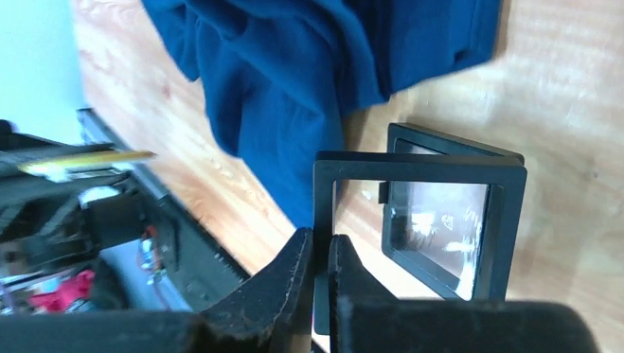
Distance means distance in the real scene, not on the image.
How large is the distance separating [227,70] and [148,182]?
1.016 ft

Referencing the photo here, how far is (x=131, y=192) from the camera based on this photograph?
1.762 ft

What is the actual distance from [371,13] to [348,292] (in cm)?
14.2

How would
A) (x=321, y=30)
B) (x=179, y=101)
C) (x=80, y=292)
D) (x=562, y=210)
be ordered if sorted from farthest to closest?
(x=80, y=292)
(x=179, y=101)
(x=321, y=30)
(x=562, y=210)

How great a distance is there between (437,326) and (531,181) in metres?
0.144

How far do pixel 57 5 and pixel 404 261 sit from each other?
2.329 feet

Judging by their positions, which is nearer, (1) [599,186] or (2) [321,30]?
(1) [599,186]

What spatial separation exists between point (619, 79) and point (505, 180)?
50 mm

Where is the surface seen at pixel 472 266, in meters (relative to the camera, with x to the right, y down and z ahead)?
(0.060, 0.034, 0.147)

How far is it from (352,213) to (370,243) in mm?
21

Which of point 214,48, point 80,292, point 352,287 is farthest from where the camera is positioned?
point 80,292

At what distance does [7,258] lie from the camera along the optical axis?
0.212m

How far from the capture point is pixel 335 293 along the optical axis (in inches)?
3.43

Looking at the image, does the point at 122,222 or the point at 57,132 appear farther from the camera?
the point at 57,132

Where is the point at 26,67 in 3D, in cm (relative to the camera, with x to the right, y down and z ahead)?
(-44.5, -16.9, 66.6)

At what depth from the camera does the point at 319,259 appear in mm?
113

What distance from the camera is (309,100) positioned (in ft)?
0.589

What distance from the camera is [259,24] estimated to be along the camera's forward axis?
0.175m

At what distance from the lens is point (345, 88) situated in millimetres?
199

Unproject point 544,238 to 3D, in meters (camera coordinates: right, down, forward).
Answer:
(0.092, 0.025, 0.153)

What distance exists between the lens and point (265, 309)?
2.98 inches

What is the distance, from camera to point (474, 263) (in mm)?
145

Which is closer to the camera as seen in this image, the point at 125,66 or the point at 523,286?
the point at 523,286
